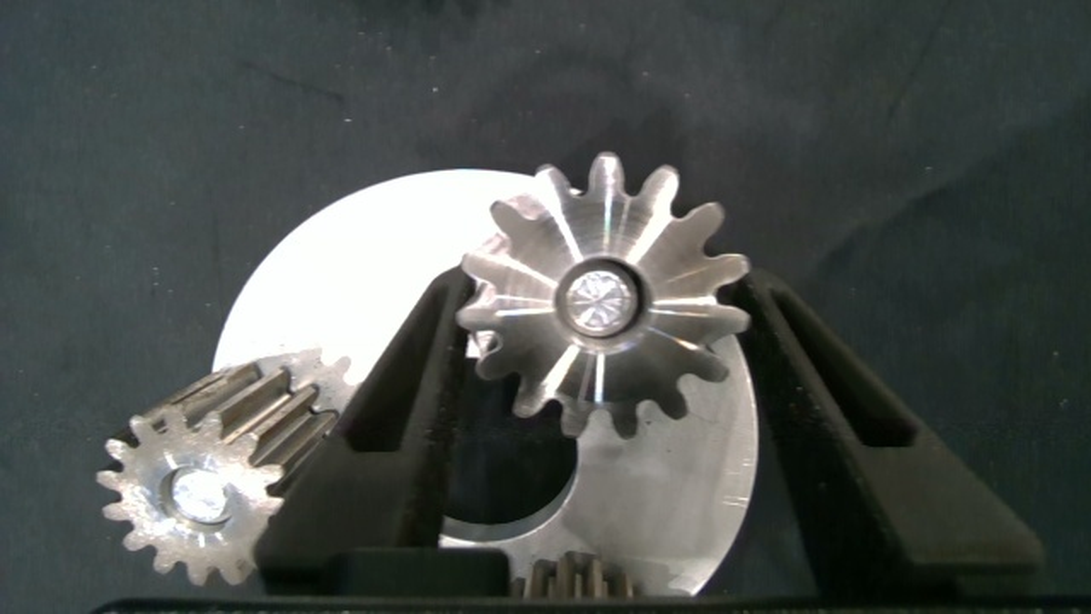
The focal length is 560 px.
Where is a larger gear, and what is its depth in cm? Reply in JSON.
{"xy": [597, 314], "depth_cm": 9.6}
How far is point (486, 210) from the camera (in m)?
0.12
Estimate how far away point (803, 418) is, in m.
0.09
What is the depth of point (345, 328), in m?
0.13
